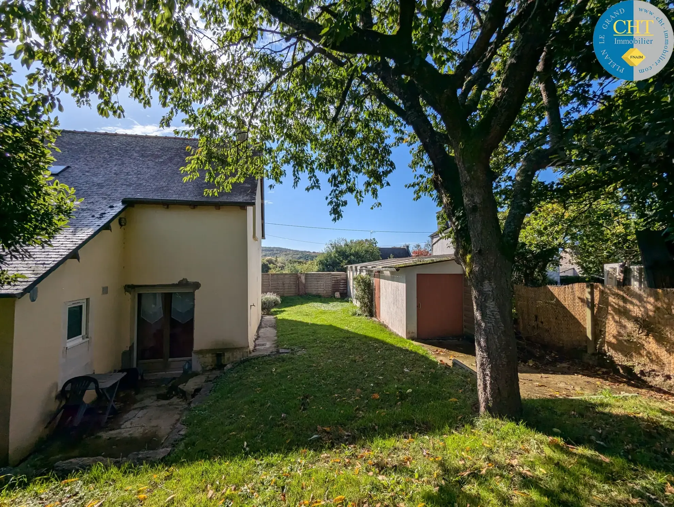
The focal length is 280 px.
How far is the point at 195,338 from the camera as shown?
25.5 ft

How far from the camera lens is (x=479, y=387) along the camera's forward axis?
4.11 metres

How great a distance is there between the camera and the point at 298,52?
6.01 meters

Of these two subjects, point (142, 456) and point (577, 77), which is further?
point (577, 77)

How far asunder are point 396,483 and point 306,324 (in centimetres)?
1011

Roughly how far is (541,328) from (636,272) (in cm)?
271

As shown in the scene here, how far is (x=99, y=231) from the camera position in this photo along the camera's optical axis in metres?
6.12

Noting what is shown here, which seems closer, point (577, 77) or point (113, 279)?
point (577, 77)

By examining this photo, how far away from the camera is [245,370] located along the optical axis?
7270 mm

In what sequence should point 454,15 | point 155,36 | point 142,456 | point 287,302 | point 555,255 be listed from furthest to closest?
point 287,302, point 555,255, point 454,15, point 155,36, point 142,456

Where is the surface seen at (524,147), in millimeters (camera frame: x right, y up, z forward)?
(3234, 1824, 4789)

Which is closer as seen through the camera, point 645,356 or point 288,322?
point 645,356

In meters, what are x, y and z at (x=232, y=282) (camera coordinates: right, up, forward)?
(-3.03, -0.85, 8.05)

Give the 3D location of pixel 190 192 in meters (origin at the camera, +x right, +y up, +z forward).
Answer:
(-4.27, 1.77, 8.08)

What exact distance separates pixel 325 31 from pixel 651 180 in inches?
153

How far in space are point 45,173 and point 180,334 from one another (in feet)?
18.7

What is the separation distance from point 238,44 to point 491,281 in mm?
6269

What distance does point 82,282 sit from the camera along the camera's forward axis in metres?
5.91

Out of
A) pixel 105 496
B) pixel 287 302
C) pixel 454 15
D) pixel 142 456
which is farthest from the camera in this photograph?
pixel 287 302

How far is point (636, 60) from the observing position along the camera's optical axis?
145 inches

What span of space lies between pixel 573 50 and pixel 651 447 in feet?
16.5

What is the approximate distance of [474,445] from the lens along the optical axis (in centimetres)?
338

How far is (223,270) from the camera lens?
803 cm
